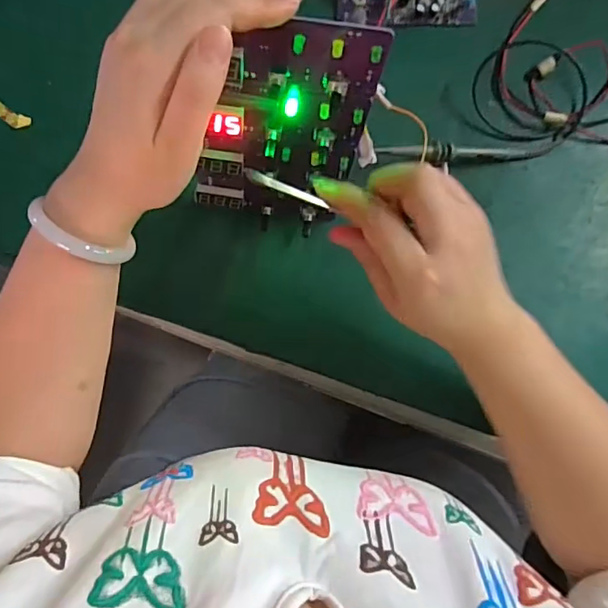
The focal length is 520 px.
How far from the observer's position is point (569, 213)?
1.498ft

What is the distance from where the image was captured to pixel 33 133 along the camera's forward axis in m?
0.44

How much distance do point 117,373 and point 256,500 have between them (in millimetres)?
863

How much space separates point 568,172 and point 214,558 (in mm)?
404

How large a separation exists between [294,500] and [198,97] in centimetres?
21.4

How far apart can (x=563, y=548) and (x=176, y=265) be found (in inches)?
13.38

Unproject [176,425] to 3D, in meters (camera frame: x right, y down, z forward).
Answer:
(-0.143, 0.131, 0.560)

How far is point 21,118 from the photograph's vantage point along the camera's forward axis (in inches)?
16.84

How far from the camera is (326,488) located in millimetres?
307

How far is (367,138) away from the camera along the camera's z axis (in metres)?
0.42

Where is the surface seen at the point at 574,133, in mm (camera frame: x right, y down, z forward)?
(220, -143, 459)

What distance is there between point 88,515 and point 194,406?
0.30 meters

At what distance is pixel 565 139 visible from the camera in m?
0.46

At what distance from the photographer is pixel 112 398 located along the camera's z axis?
106.1 centimetres

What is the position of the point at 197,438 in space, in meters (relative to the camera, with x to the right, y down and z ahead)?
(-0.120, 0.145, 0.561)

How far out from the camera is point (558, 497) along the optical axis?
1.200 ft

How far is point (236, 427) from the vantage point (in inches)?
22.40

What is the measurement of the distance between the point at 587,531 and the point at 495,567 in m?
0.10
